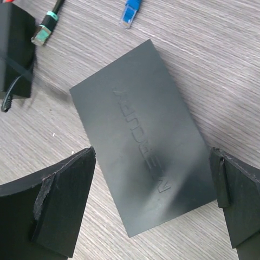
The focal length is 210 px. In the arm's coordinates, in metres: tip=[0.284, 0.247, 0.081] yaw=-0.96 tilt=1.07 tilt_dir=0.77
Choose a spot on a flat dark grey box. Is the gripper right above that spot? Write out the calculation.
Flat dark grey box: at (145, 141)
Where the gripper would land: (165, 157)
Error right in the picture ~ -0.019 m
Error up in the picture ~ 0.015 m
Picture right, in the arm's axes = (cos(yaw), sin(yaw)) = (cos(-0.96), sin(-0.96)) = (0.574, -0.819)
Picture up, in the arm's axes = (-sin(yaw), cos(yaw)) = (0.819, 0.574)
Move = error right * picture right + error up * picture up = -0.019 * (0.574, -0.819) + 0.015 * (0.819, 0.574) = (0.001, 0.024) m
New position = tip + move = (0.284, 0.247) + (0.001, 0.024) = (0.285, 0.271) m
Distance to move = sqrt(0.001**2 + 0.024**2) = 0.024 m
Lined up (within 0.02 m)? 0.024 >= 0.02, so no
